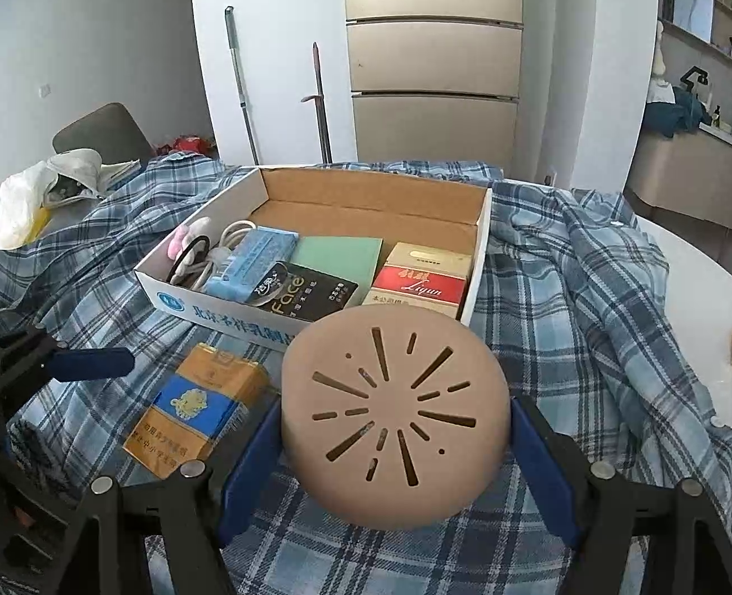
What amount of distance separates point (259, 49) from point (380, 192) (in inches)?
61.75

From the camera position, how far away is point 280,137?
5.334 feet

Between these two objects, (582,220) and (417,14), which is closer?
(582,220)

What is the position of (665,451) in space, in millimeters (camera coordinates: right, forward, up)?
(136, 102, -71)

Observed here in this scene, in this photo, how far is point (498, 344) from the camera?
0.204 metres

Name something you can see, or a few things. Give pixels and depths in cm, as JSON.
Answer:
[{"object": "cardboard box", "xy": [480, 247], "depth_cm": 21.0}, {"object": "plaid cloth", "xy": [564, 298], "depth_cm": 21.1}]

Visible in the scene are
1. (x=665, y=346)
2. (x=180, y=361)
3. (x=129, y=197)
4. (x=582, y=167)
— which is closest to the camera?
(x=665, y=346)

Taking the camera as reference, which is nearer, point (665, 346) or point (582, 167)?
point (665, 346)

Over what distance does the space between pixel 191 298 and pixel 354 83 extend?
39.54 inches

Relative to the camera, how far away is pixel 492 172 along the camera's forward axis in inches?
15.44

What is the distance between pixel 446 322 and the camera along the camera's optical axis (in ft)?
0.394

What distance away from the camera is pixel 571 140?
1024 millimetres

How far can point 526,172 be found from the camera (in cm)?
150.4

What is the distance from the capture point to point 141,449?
5.66 inches

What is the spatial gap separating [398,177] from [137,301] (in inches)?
9.96

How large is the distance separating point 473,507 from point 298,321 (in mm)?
126

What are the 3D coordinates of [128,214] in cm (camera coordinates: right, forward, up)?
(-31.0, 36.3, 10.9)

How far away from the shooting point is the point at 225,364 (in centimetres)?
18.8
